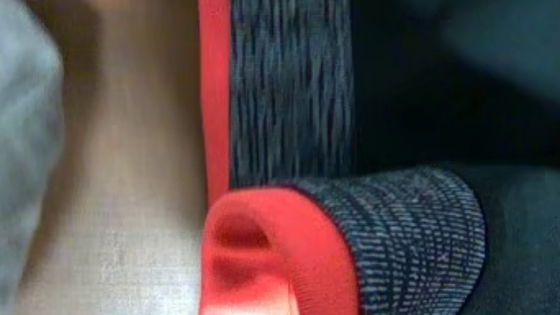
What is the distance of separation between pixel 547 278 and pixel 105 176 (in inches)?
5.63

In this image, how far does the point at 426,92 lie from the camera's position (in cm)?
17.1

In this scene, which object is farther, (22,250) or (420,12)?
(420,12)

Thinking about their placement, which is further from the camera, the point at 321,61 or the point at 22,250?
the point at 321,61

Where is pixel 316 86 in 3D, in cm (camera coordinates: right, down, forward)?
(1.2, -2.1, 16.3)

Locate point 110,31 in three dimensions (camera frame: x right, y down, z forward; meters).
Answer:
(-0.049, -0.036, 0.165)

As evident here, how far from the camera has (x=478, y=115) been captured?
0.570ft

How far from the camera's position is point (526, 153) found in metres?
0.18

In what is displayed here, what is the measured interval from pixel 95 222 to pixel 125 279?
0.065 ft

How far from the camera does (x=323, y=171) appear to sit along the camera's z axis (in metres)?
0.16

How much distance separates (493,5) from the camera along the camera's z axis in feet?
0.55

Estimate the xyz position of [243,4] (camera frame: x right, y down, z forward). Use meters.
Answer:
(-0.010, -0.043, 0.159)

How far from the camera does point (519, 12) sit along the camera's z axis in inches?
6.68

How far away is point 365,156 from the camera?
170 millimetres

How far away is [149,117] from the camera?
0.17 meters

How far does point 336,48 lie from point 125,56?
63 millimetres

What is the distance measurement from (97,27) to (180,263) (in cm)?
7.4

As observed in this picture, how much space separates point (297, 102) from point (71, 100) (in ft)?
0.22

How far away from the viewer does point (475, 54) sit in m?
0.17
